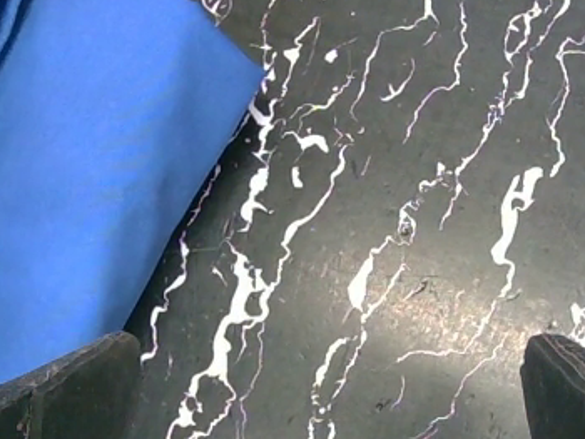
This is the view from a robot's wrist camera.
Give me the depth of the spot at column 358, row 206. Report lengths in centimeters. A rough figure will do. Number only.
33
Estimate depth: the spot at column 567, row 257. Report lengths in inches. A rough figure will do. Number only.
12
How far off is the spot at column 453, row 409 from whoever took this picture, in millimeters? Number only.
302
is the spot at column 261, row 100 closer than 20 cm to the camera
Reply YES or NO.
NO.
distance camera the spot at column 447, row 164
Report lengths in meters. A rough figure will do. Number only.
0.33
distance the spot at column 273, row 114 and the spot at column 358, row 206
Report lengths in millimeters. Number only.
67
